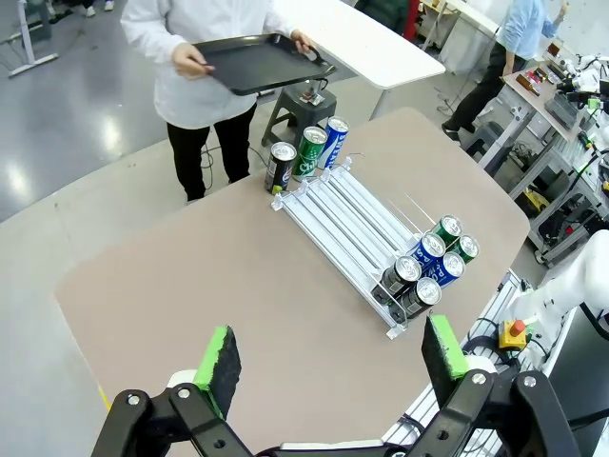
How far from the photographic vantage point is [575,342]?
2.803 ft

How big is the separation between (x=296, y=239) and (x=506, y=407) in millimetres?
634

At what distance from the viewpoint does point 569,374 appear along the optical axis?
785mm

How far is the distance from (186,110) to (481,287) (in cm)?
97.3

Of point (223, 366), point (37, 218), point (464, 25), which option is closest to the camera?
point (223, 366)

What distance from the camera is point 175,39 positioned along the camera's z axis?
0.693 meters

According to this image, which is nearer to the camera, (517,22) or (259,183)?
(259,183)

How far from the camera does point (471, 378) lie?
0.089 metres

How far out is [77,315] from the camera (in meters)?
0.514

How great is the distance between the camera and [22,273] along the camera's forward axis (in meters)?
1.284

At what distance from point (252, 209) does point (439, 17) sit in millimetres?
3884

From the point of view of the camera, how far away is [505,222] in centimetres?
92.3

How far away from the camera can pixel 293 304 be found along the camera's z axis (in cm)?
63.6

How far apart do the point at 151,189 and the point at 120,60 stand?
4.744 feet

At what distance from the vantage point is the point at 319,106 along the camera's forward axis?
1.765 m

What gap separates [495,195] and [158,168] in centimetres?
167.9

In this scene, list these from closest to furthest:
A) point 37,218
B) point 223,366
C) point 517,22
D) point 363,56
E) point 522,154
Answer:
1. point 223,366
2. point 363,56
3. point 37,218
4. point 517,22
5. point 522,154

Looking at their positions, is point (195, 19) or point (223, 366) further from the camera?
point (195, 19)

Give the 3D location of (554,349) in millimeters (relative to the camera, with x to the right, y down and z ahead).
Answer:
(796, 373, 845)

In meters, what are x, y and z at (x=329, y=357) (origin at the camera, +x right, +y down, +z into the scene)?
(0.047, 0.226, 0.597)

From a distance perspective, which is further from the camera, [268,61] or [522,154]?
[522,154]

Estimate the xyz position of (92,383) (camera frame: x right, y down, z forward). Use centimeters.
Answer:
(-88.9, 63.4, 116.5)

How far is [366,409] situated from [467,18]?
406.9cm
